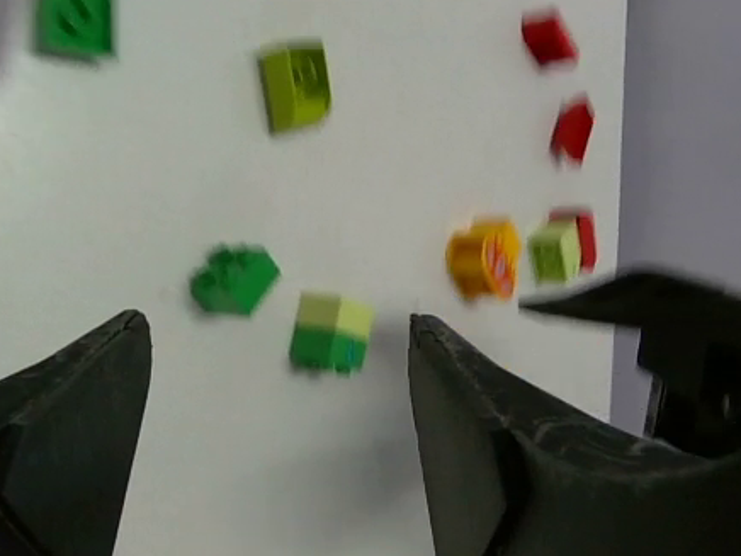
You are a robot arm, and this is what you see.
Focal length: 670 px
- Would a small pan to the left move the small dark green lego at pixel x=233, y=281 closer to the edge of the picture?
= no
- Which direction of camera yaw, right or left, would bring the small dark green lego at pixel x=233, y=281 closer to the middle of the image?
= left
